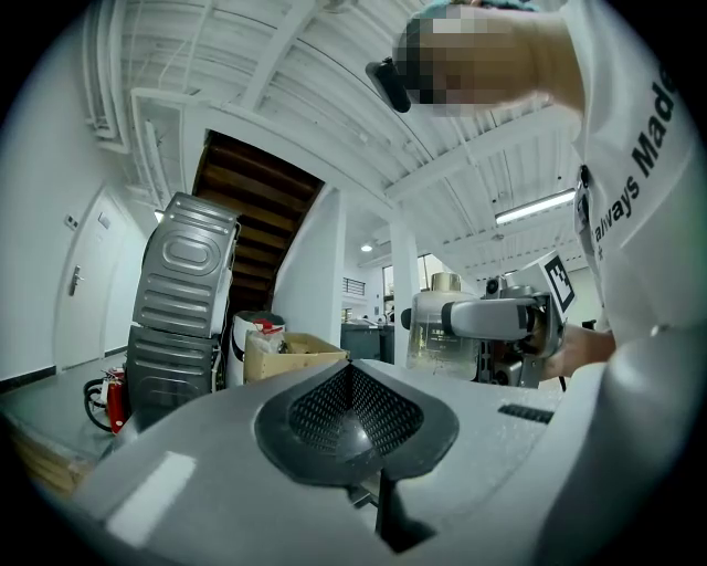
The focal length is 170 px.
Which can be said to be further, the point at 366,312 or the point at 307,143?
the point at 366,312

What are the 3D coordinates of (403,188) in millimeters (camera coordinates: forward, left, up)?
(1612, -548, 1010)

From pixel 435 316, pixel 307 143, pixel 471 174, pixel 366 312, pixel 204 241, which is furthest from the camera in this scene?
pixel 366 312

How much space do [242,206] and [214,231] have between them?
0.877 metres

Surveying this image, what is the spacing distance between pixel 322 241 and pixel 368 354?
1.163m

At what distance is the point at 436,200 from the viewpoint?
6.165 ft

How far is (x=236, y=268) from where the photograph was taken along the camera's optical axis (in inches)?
74.36

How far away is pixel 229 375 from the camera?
4.005ft

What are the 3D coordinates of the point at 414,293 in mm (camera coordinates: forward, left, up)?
(1619, -626, -115)

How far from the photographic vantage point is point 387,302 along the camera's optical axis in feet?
14.512

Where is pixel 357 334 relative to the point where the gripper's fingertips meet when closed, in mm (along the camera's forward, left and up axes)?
(1308, -32, -405)

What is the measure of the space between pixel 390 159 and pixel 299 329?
1.909 metres

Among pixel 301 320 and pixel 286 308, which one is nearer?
pixel 301 320

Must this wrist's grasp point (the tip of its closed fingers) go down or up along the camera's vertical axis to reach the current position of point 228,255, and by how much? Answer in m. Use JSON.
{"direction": "up", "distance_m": 0.215}

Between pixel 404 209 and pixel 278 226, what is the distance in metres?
1.510

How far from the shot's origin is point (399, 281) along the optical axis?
1743 millimetres

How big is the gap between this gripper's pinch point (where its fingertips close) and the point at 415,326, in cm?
6.1

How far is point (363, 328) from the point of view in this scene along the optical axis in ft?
4.782

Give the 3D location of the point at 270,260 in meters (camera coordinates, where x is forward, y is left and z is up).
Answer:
(2.014, 1.069, 0.283)

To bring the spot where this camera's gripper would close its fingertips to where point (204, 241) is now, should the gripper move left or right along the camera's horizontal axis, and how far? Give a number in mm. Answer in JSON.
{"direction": "left", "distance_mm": 860}

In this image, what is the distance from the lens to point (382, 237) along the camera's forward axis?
3290 millimetres

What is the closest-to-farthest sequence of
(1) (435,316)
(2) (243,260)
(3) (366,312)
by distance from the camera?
(1) (435,316) < (2) (243,260) < (3) (366,312)

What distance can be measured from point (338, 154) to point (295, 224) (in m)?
0.901

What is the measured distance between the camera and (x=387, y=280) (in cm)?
462.4

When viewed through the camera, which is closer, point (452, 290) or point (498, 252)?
point (452, 290)

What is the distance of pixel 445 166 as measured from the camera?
49.36 inches

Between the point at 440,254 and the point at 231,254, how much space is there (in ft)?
10.320
